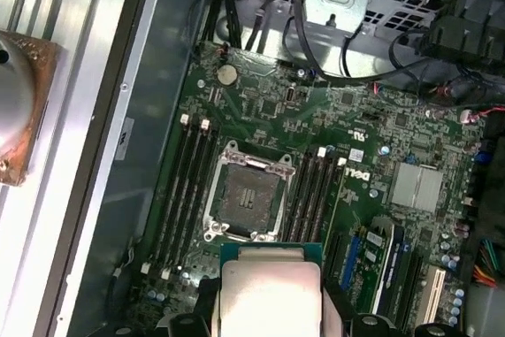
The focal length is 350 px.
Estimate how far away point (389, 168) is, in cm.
35.1
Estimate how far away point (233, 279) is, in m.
0.149
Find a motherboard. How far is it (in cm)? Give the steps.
Pixel: (355, 170)
Edge pixels: (159, 179), (460, 258)
Apparent span = √((460 − 159)² + (258 − 179)²) = 311 px
Real span ≈ 30.8 cm
Distance = focal length × real span ÷ apparent span = 350 × 30.8 ÷ 311 = 34.7 cm
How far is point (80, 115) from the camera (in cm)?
37.5
